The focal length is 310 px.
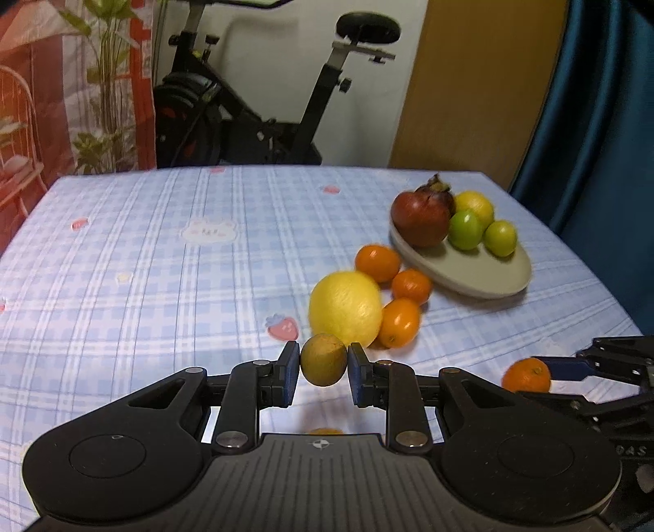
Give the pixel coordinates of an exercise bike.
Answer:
(257, 142)

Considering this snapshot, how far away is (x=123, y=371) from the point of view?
0.186 metres

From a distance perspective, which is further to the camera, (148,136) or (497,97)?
(148,136)

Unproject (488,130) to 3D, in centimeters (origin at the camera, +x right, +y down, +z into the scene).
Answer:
(37.3, -32.7, 55.7)

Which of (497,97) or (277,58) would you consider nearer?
(497,97)

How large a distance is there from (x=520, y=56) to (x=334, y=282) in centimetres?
66.0

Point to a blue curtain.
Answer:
(593, 122)

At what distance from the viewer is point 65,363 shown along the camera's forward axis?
17.4 cm

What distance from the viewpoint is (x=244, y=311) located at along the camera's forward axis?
0.247 m

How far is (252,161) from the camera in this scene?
42.68 inches

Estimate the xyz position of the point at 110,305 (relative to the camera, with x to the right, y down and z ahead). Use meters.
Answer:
(-0.189, 0.026, 0.225)

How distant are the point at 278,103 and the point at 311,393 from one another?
1.299m

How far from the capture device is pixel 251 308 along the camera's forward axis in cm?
25.1

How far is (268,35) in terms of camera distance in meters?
0.973

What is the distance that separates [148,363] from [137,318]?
0.153 feet

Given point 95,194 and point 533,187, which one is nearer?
point 95,194

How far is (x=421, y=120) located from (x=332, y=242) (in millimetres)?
452

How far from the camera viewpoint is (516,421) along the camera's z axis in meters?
0.056

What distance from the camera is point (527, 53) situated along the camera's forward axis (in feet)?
1.330
